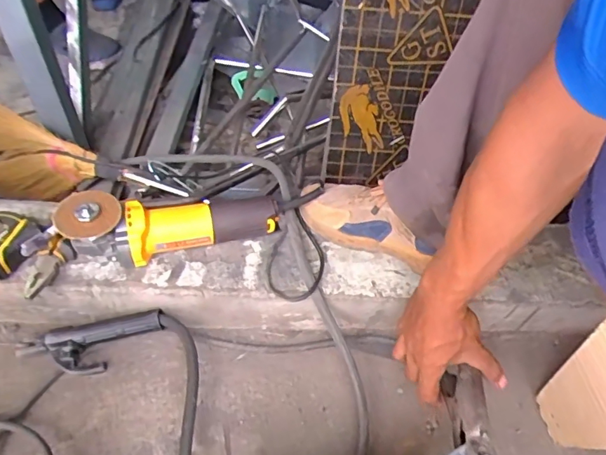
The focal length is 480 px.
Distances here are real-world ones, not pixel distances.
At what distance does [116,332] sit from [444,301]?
1.405ft

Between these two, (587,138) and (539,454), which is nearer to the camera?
(587,138)

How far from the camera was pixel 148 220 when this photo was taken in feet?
2.022

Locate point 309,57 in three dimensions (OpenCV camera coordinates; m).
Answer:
(0.017, -0.468, 1.320)

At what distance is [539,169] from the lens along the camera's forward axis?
12.78 inches

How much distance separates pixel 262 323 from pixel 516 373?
37.3 cm

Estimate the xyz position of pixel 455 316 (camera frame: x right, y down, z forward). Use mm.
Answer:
(154, 89, 483)

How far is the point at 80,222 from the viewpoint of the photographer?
56.3 cm

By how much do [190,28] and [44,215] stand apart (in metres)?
1.131

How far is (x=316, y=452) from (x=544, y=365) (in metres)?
0.360

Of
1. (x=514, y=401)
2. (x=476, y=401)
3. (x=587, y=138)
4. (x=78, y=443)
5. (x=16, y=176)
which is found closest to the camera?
(x=587, y=138)

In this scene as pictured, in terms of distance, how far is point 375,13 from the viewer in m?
0.624

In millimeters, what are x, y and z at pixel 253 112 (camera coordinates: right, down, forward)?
(-138, -321, 1339)

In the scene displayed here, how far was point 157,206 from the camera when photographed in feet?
2.164

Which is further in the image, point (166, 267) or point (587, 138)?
point (166, 267)

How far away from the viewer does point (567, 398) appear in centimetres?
56.9

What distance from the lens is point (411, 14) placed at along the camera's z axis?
62.3 centimetres

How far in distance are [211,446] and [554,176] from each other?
1.657 ft

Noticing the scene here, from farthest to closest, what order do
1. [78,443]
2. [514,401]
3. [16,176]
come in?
[16,176] → [514,401] → [78,443]

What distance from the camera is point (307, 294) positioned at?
62.2cm

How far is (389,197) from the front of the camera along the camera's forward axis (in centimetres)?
60.6

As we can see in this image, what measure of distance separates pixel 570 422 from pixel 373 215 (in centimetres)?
34.4

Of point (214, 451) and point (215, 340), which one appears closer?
point (214, 451)
